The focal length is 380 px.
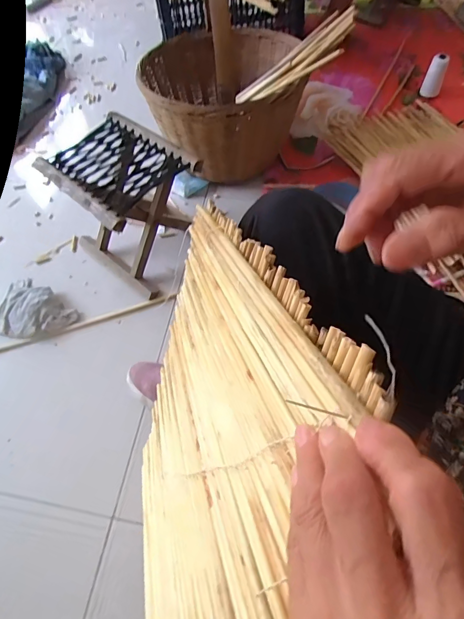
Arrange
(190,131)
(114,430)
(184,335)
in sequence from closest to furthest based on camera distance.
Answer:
(184,335)
(114,430)
(190,131)

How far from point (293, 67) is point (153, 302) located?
24.33 inches

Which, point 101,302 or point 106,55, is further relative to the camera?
point 106,55

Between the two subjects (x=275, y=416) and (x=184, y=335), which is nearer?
(x=275, y=416)

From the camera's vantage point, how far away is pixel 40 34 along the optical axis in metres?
1.532

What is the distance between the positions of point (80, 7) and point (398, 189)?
1919mm

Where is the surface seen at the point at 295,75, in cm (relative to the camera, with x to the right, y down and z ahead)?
(13.9, -51.1, 82.9)

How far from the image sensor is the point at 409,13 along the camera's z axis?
4.502 ft

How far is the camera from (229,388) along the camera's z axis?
339 mm

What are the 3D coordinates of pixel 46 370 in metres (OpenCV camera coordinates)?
(-0.399, 0.132, 0.815)

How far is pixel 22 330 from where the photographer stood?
83.5 centimetres

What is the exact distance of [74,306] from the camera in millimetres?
887

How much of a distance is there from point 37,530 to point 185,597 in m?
0.440

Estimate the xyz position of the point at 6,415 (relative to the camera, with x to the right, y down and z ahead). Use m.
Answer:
(-0.460, 0.215, 0.773)

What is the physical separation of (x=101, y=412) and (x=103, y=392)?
4.3 centimetres

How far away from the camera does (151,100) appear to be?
0.843m

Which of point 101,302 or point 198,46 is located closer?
point 101,302

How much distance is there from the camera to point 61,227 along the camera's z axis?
1.001 m

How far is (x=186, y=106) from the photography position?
0.804m

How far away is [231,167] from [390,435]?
2.876 feet

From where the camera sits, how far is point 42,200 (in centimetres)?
105.2

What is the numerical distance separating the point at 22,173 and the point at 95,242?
1.263ft

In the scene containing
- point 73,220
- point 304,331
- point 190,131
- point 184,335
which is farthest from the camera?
point 73,220
